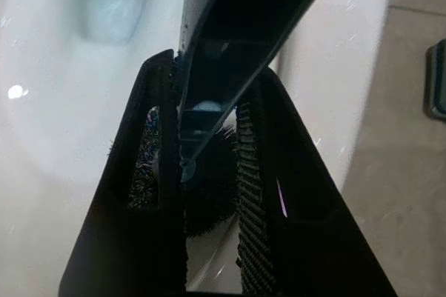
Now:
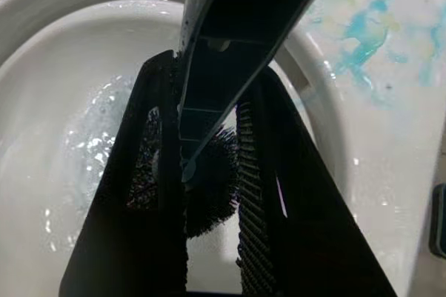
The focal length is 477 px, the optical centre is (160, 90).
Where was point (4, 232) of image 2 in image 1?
out of view
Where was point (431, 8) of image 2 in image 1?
out of view
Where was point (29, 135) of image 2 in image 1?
out of view
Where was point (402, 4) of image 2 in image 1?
out of view
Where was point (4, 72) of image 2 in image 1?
out of view
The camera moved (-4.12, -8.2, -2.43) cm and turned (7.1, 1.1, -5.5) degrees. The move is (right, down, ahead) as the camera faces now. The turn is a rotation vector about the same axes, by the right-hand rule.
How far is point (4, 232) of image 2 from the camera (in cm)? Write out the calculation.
Match in image 1: out of view, so can't triangulate
Depth by eye ≈ 38.4 cm
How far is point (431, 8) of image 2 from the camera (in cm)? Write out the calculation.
Match in image 1: out of view, so can't triangulate
Depth by eye ≈ 32.0 cm
